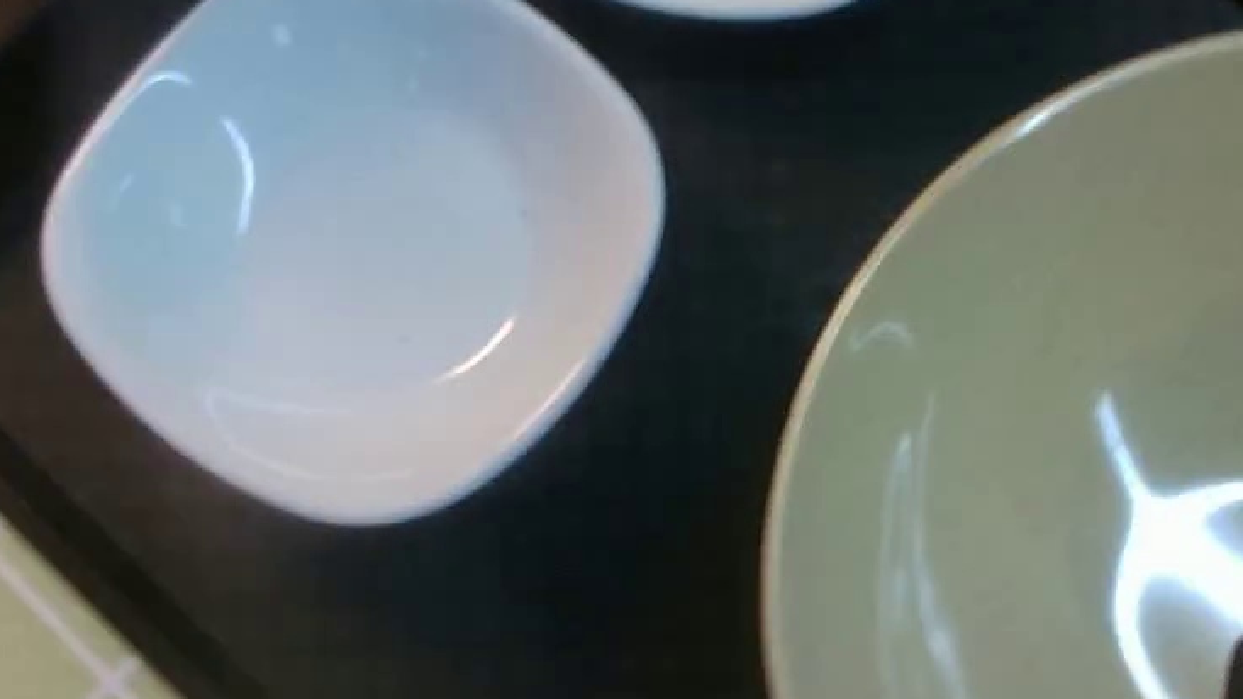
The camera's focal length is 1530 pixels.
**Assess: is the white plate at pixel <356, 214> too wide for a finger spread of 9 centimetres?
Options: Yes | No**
Yes

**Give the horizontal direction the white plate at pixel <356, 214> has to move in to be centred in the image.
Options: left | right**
right

